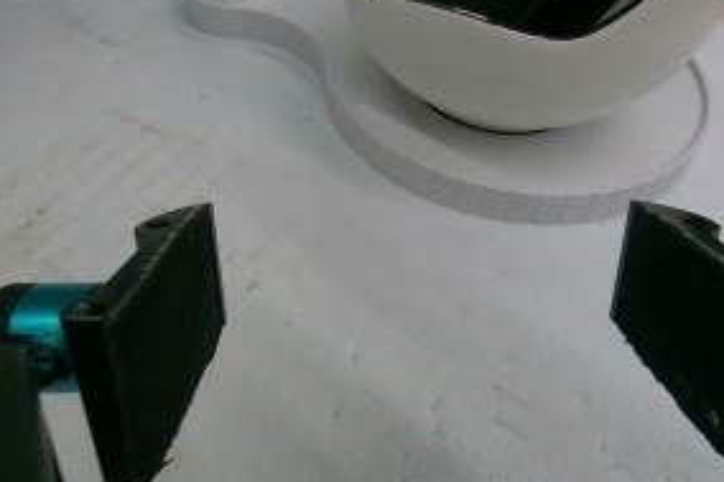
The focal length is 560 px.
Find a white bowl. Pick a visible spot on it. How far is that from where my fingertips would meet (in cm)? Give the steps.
Where the fingertips would meet: pixel (418, 299), depth ≈ 11.2 cm
White bowl: pixel (516, 82), depth ≈ 16.6 cm
Forward = object depth - fingertip depth = 16.6 - 11.2 = 5.4 cm
Right of the fingertips ≈ 3.4 cm
Down from the fingertips ≈ -6.2 cm
Straight-line distance = sqrt(forward^2 + right^2 + down^2) = sqrt(5.4^2 + 3.4^2 + (-6.2)^2) = 8.9 cm
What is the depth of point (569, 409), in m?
0.16
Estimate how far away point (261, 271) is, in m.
0.19
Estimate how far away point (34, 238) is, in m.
0.19
